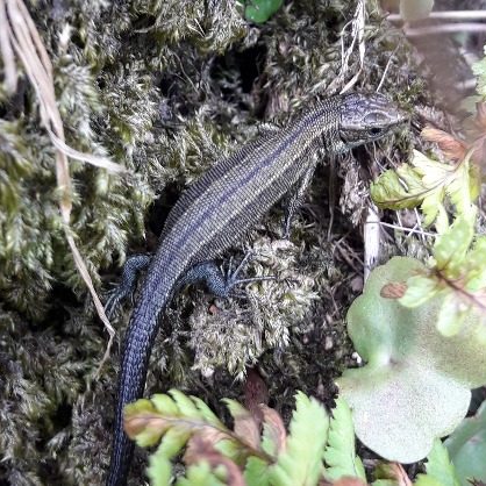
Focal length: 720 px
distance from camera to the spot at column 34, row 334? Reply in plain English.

Along the camera's viewing axis, the spot at column 34, row 334 is 145 millimetres out.

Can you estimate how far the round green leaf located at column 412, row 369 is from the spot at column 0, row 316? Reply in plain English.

Between the spot at column 0, row 316 and the round green leaf located at column 412, row 369, the distance is 76 millimetres.

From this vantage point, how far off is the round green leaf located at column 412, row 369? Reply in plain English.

The distance from the camera to the round green leaf located at column 412, row 369 is 131 millimetres.

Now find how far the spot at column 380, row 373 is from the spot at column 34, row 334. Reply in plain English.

In the real scene, the spot at column 34, row 334 and the spot at column 380, row 373 are separated by 68 millimetres, point to point.

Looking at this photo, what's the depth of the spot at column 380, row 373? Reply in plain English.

From the look of it, the spot at column 380, row 373 is 133 millimetres from the camera.

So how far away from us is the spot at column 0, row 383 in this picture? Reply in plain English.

From where the picture was taken, the spot at column 0, row 383 is about 137 millimetres away.

